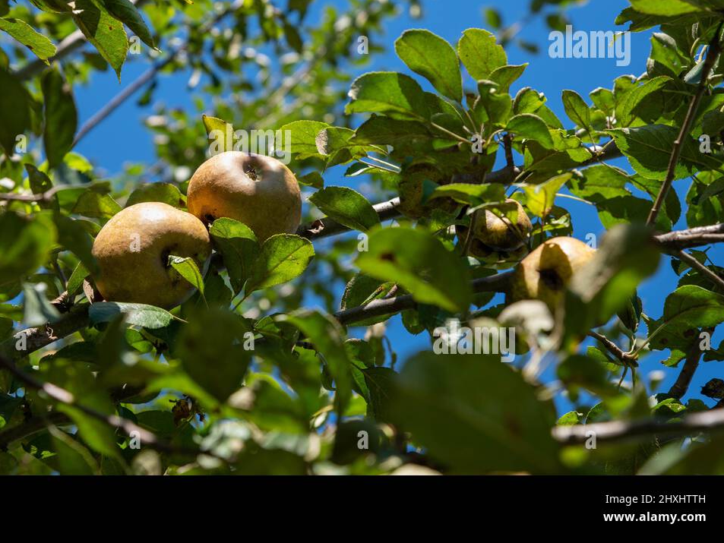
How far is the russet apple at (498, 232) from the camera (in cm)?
171.6
